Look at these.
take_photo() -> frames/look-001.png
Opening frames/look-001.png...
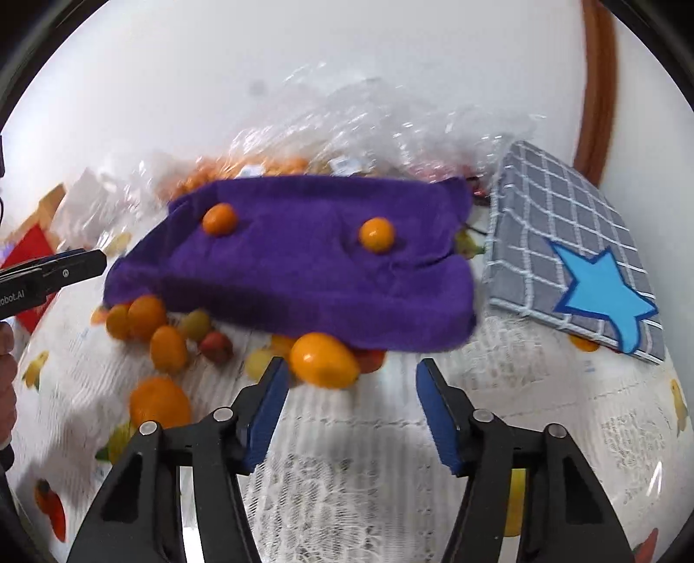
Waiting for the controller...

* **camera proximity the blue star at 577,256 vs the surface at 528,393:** the surface at 528,393
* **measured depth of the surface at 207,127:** 41.1 centimetres
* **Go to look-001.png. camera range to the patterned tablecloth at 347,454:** 13.0 centimetres
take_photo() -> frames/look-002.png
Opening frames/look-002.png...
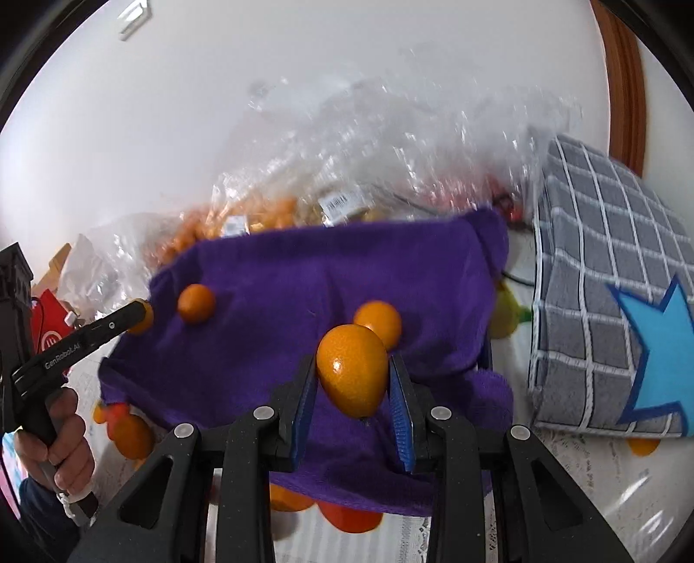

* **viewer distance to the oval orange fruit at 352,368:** 10.2 centimetres
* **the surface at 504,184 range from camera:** 20.6 centimetres
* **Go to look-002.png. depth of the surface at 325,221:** 28.2 centimetres
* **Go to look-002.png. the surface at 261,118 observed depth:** 29.6 centimetres
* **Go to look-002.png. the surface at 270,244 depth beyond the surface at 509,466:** 22.1 centimetres
